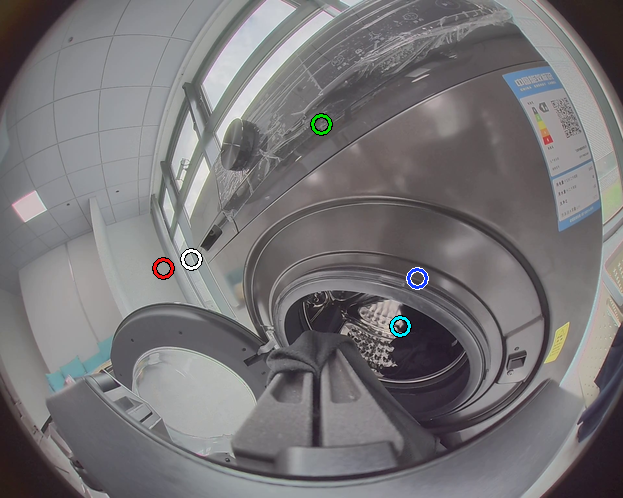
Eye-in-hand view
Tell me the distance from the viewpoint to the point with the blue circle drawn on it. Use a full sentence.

The depth at the point with the blue circle drawn on it is 0.13 m.

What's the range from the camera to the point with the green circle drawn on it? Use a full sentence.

The point with the green circle drawn on it is at a depth of 0.11 m.

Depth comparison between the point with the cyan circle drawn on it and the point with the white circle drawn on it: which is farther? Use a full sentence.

Out of the point with the cyan circle drawn on it and the point with the white circle drawn on it, the one further from the camera is the point with the white circle drawn on it.

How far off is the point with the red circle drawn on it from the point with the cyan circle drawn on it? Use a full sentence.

The real-world distance between the point with the cyan circle drawn on it and the point with the red circle drawn on it is approximately 4.10 m.

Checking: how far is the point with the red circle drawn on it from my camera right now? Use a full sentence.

The depth at the point with the red circle drawn on it is 2.79 m.

